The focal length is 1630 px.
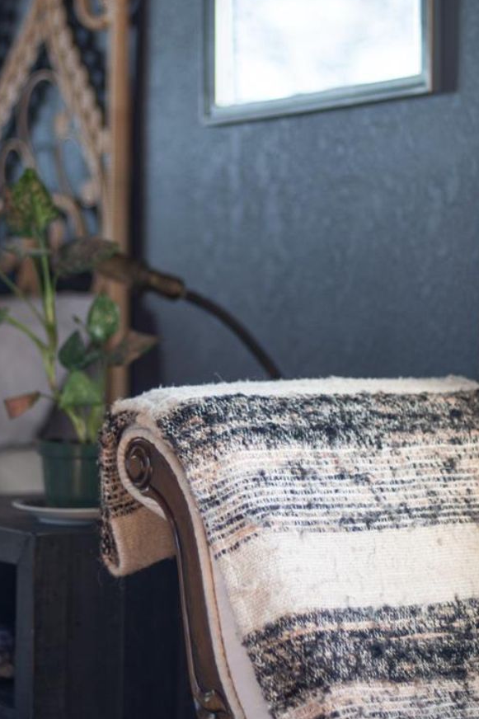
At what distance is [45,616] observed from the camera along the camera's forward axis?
192 centimetres

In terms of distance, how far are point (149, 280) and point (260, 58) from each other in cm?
46

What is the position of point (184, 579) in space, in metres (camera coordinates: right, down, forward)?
(-0.05, 0.21, 1.54)

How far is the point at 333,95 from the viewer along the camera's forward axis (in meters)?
2.39

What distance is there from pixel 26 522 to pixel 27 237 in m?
0.43

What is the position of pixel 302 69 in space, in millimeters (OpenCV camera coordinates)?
(95, -435, 2454)

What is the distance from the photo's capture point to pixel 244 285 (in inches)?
102

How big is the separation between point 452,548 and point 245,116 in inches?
42.2

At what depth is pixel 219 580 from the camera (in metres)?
1.51

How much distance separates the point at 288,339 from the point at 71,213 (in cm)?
59

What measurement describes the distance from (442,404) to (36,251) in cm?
68

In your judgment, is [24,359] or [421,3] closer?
[421,3]

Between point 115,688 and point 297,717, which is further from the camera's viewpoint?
point 115,688

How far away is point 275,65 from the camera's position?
98.4 inches

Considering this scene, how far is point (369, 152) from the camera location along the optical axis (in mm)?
2357

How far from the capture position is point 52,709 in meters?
1.92

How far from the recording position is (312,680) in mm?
1457

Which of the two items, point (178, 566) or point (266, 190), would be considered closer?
point (178, 566)

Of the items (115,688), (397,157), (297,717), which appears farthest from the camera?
(397,157)

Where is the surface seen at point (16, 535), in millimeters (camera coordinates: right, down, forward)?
(-269, 212, 1953)

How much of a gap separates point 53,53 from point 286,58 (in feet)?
1.97

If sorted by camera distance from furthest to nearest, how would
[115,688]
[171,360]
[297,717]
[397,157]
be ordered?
1. [171,360]
2. [397,157]
3. [115,688]
4. [297,717]

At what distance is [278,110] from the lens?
2480 millimetres
